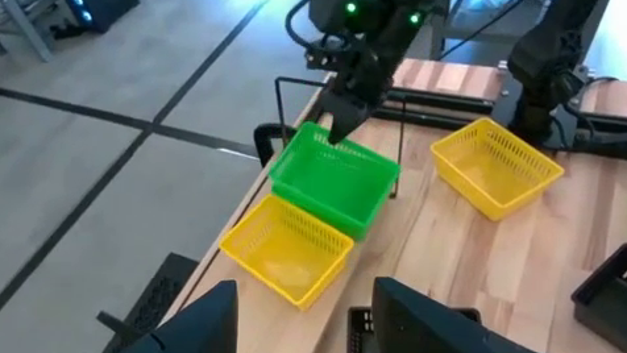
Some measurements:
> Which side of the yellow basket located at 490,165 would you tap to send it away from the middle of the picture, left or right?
left
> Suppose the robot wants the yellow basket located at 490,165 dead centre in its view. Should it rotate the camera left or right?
right
